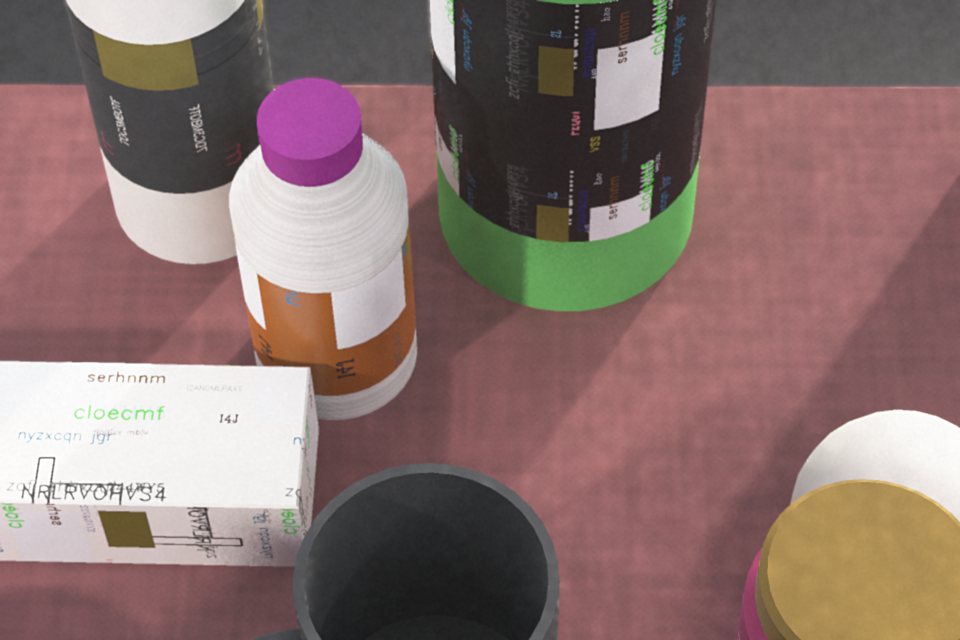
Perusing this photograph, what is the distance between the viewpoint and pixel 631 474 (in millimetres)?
748

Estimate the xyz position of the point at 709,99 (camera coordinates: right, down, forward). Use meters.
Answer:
(0.082, -0.079, 0.832)

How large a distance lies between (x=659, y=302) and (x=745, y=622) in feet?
0.665

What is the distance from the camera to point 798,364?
0.770m

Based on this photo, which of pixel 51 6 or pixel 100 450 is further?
pixel 51 6

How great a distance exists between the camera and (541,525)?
63.4cm

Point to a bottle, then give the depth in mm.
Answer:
(326, 249), 686 mm

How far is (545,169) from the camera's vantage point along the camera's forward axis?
0.719 m

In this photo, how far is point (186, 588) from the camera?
0.727 meters

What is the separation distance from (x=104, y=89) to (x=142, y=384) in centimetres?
9.3

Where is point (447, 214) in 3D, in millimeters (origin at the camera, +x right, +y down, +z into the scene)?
(-11, -35, 782)

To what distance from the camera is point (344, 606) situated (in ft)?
2.242

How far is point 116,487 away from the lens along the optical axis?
2.305ft

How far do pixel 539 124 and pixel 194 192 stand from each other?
128 mm

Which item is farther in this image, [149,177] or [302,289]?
[149,177]

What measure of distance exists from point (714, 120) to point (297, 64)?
96.5 cm

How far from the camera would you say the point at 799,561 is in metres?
0.587
